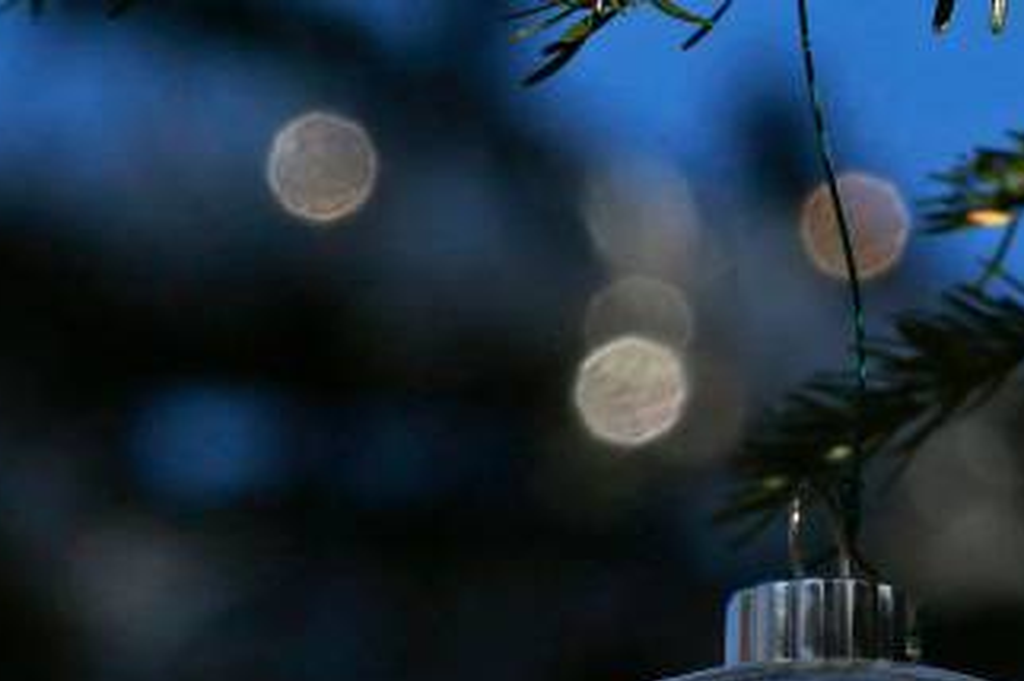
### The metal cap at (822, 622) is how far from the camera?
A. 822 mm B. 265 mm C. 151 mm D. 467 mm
D. 467 mm

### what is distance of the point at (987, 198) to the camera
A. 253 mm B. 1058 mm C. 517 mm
C. 517 mm

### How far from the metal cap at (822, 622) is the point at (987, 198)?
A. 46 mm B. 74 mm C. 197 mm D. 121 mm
B. 74 mm

